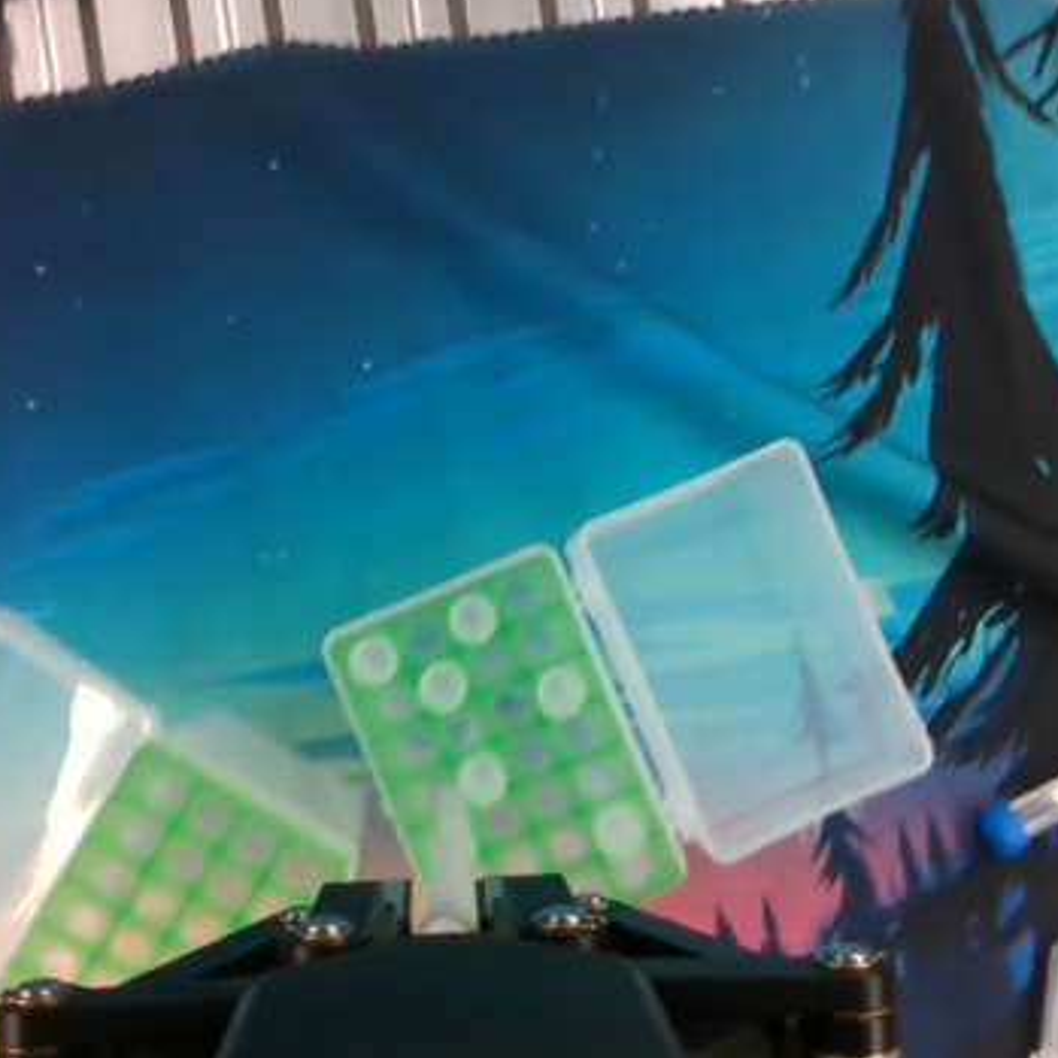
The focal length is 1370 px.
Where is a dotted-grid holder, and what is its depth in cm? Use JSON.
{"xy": [468, 674], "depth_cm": 46.5}
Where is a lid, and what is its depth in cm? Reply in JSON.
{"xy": [771, 707], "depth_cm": 60.1}
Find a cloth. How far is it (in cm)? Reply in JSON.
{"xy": [234, 338], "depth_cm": 60.2}
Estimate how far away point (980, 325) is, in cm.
60.3
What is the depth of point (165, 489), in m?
0.602
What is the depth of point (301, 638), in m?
0.602
